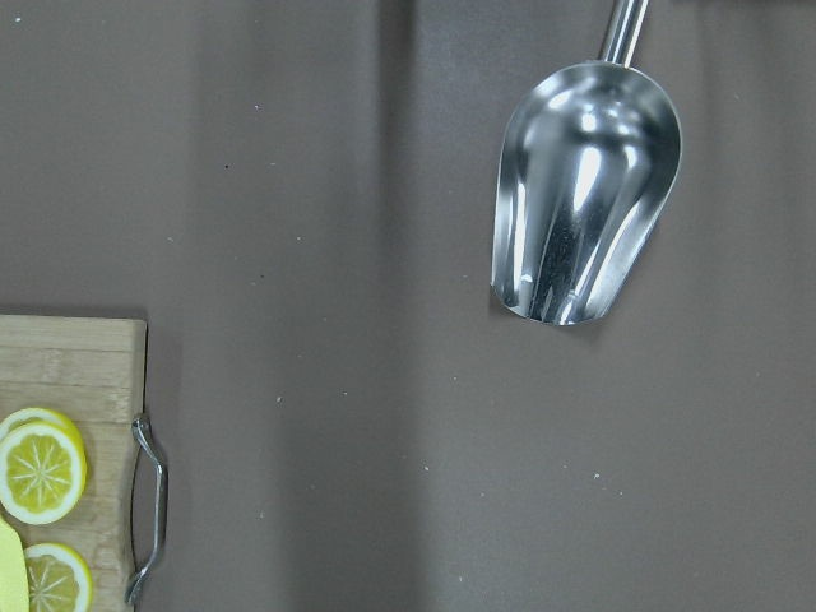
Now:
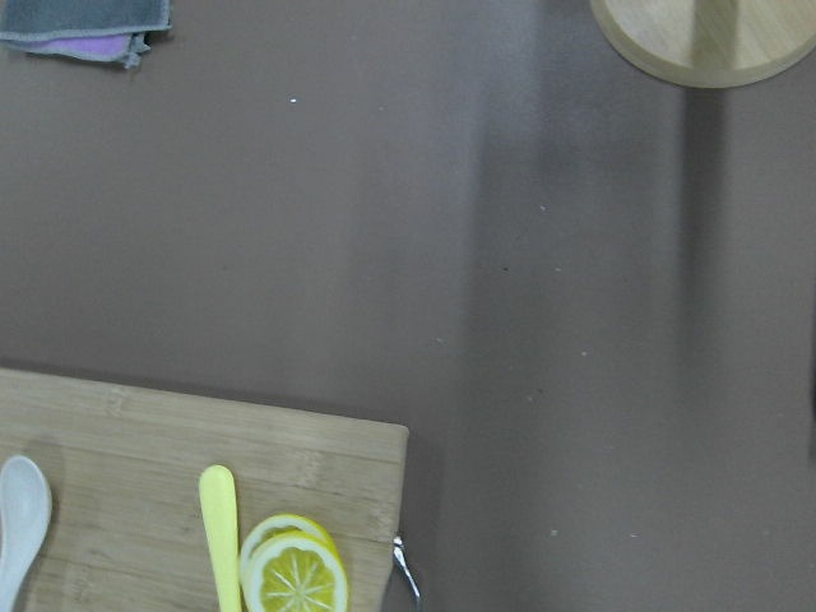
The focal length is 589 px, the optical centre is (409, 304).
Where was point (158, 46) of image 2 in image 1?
out of view
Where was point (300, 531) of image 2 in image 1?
[41, 420]
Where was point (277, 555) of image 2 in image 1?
[19, 443]
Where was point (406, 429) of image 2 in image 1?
[140, 321]
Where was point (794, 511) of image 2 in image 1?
[478, 358]
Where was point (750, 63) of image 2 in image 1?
out of view
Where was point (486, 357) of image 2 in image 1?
[213, 250]
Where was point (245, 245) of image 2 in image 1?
out of view
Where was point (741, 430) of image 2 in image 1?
[433, 293]
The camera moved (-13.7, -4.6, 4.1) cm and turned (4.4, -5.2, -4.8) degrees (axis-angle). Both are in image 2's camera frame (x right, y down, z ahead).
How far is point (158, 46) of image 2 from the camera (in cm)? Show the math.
Match in image 1: out of view, so can't triangulate
Depth by eye ≈ 42.5 cm
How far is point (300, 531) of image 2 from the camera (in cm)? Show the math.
Match in image 1: (41, 420)
Lens distortion: small
Without the rotation = (41, 420) rotated by (-4.4, 5.2, 4.8) degrees = (97, 432)
Disparity in x = 97 - 300 = -203 px
Pixels from centre = 97 - 409 = -312 px
Depth = (focal length * move right - pixels from centre * move ahead) / disparity = (589 * (-13.7) - (-312) * 4.1) / (-203) = (-8069.3 - (-1279.2)) / (-203) = -6790.1 / (-203) = 33.4 cm
